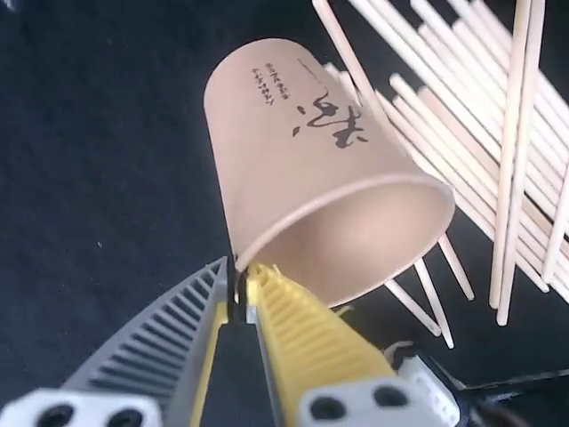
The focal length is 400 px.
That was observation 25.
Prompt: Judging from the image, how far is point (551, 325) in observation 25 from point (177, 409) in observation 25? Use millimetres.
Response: 268 millimetres.

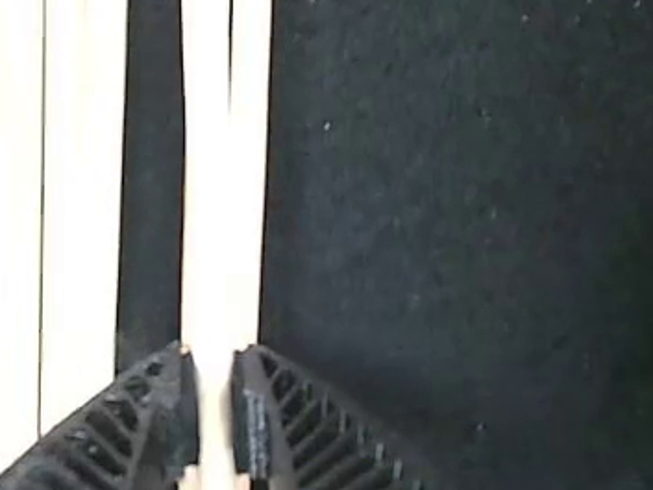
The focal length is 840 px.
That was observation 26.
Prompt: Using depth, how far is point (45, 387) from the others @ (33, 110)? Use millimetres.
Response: 44 millimetres.

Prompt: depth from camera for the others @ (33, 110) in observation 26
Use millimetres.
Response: 125 millimetres.

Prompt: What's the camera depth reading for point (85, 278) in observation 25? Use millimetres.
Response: 234 millimetres.

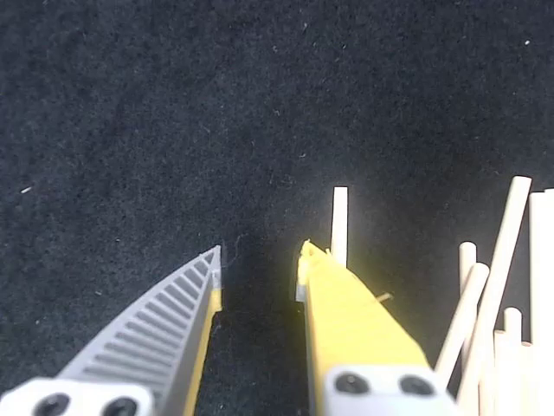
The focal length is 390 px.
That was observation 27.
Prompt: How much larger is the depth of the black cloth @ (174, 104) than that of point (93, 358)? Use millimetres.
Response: 50 millimetres.

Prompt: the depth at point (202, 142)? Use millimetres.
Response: 133 millimetres.

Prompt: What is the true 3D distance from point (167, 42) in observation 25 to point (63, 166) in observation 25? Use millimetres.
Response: 83 millimetres.

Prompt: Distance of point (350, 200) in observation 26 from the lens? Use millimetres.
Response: 139 millimetres.

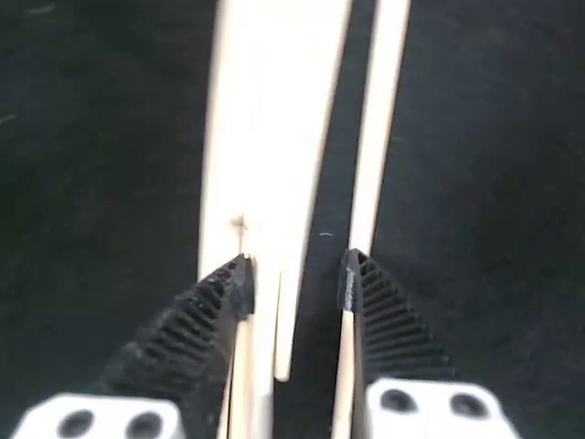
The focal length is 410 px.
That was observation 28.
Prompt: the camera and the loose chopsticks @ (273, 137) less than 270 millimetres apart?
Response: Yes.

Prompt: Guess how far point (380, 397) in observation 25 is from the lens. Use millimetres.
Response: 77 millimetres.

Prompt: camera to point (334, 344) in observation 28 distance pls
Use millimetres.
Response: 139 millimetres.

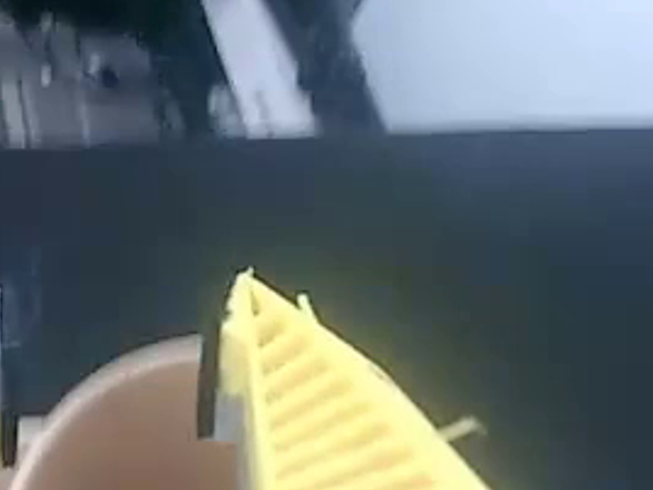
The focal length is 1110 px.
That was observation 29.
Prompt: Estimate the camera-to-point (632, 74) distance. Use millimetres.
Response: 846 millimetres.

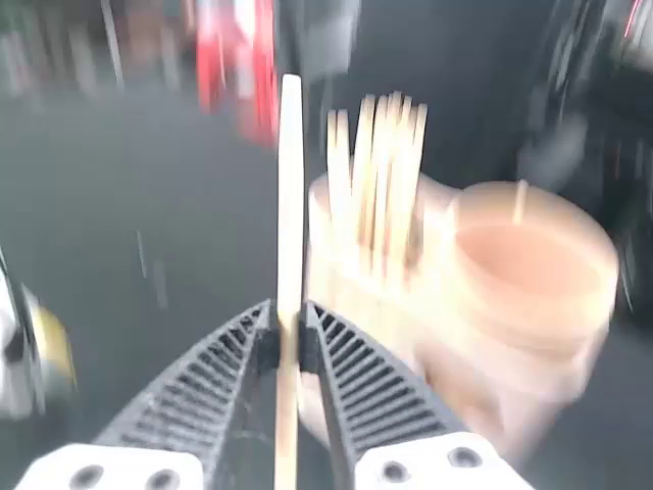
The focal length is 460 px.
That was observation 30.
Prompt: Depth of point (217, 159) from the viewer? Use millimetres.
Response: 548 millimetres.

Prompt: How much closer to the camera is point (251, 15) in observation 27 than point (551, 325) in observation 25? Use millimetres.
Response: 126 millimetres.

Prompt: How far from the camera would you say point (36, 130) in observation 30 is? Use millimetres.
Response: 567 millimetres.

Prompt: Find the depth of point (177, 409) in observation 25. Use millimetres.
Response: 78 millimetres.

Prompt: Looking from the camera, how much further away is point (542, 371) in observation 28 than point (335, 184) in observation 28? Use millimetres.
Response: 21 millimetres.

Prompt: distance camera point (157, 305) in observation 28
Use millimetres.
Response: 132 millimetres.

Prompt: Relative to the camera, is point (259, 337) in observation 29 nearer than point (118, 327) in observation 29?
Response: Yes.

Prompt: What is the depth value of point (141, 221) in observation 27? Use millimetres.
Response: 132 millimetres.

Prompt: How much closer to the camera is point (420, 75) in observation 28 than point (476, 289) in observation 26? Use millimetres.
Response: 26 millimetres.

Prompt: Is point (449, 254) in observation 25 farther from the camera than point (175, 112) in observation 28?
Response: Yes.

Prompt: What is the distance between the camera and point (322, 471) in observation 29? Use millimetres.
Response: 101 millimetres.

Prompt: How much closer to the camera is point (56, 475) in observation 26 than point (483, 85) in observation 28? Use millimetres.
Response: 24 millimetres.

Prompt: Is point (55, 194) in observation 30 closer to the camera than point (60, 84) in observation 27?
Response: No.

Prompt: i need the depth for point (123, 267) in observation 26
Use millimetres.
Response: 131 millimetres.

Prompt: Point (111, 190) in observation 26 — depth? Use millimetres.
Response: 129 millimetres.

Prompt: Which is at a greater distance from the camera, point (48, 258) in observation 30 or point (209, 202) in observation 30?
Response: Point (209, 202) in observation 30.

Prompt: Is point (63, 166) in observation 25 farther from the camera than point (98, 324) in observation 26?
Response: Yes.

